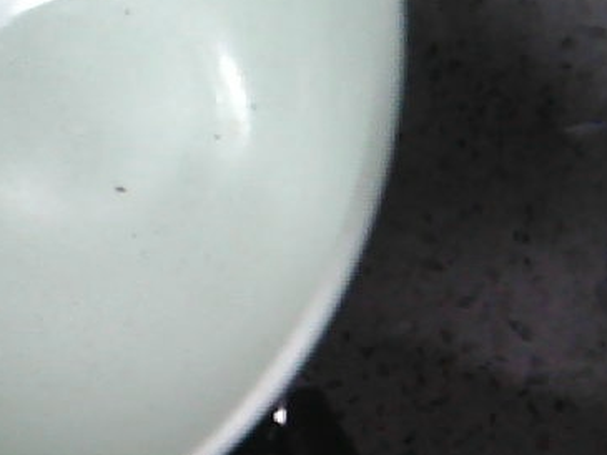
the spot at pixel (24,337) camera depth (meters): 0.15
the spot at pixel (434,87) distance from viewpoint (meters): 0.15
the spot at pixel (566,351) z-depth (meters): 0.14
